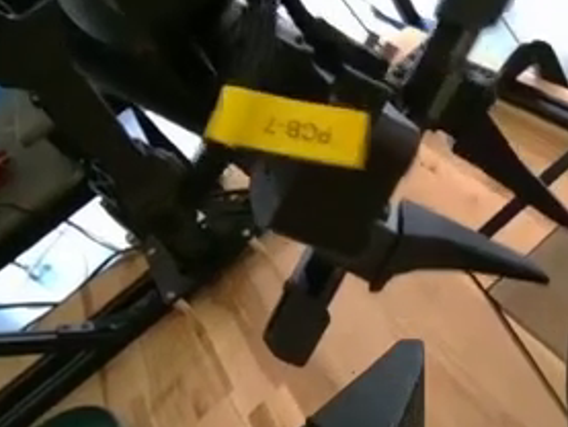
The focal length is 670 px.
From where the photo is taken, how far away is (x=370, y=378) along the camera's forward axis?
0.086 meters

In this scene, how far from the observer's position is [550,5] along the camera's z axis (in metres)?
2.474

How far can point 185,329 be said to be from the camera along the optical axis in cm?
76.1

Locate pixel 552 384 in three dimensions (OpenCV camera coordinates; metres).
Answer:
(0.193, 0.124, 0.447)

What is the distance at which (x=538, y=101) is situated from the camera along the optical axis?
667 mm

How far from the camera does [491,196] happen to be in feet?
2.042

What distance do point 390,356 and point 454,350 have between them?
1.498 feet

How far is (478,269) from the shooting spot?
0.271 m

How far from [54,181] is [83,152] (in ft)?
1.625

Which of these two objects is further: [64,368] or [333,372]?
[64,368]

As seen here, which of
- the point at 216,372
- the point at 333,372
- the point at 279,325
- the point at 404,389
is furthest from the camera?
the point at 216,372

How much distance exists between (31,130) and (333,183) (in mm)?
1117

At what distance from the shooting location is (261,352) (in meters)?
0.662

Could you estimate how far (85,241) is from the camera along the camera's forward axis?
1.060m

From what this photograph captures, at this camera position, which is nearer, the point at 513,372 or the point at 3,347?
the point at 513,372

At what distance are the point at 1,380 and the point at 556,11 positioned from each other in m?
2.275

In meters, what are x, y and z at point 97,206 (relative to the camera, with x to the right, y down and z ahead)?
(-0.278, -0.009, 1.114)

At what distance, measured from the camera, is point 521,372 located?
1.546 ft

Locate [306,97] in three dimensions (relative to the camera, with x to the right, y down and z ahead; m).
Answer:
(0.008, -0.037, 0.221)

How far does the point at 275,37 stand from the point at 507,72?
0.535 meters

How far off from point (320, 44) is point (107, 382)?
0.622m

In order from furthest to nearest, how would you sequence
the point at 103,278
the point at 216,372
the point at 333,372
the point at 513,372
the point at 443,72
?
the point at 103,278
the point at 216,372
the point at 333,372
the point at 513,372
the point at 443,72
